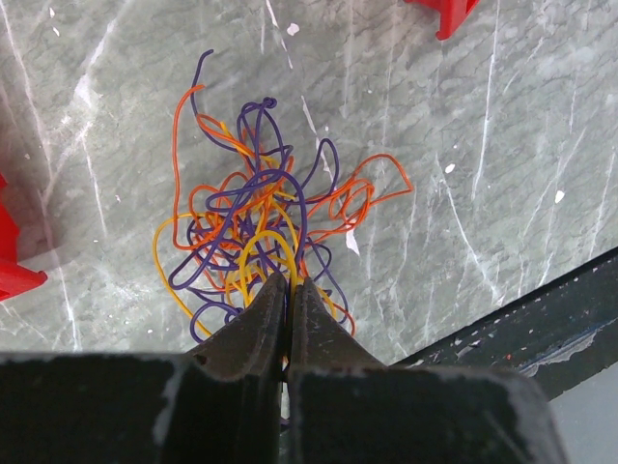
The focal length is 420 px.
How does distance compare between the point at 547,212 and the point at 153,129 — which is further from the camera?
the point at 547,212

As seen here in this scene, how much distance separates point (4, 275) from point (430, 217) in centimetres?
25.8

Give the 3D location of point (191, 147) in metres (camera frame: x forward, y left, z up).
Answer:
(0.248, 0.070, 0.050)

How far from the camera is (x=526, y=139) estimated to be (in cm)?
30.8

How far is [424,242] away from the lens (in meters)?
0.309

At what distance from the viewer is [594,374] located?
397 millimetres

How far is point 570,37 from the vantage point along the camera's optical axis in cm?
29.3

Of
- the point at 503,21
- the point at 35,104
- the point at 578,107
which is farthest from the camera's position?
the point at 578,107

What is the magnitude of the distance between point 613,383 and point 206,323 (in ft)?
1.334

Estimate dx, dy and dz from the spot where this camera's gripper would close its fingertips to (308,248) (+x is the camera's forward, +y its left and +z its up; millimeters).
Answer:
(136, -5, 7)

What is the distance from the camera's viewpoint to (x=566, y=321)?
1.220 feet

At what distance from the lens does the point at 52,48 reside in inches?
8.50

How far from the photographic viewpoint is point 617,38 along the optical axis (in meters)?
0.303

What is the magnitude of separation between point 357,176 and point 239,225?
8.6 centimetres

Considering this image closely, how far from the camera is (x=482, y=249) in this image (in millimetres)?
325

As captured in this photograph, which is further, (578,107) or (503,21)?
(578,107)

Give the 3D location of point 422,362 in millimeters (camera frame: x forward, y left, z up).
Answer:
(341, -94, -107)

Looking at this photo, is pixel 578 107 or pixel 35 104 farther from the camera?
pixel 578 107

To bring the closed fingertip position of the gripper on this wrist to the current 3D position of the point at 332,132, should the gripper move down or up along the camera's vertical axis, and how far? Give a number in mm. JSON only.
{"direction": "up", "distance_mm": 82}

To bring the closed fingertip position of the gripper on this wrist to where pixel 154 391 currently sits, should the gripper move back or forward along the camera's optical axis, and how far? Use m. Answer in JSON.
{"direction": "back", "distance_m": 0.117}

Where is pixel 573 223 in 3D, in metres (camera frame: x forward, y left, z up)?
(0.342, -0.219, 0.007)

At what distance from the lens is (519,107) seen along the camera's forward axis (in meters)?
0.298

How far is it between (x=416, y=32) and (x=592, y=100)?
15.8cm

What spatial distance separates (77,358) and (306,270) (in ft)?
0.839

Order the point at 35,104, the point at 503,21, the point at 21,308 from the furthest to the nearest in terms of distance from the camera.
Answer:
the point at 503,21 → the point at 21,308 → the point at 35,104

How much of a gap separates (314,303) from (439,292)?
0.783 feet

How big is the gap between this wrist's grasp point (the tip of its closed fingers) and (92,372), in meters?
0.117
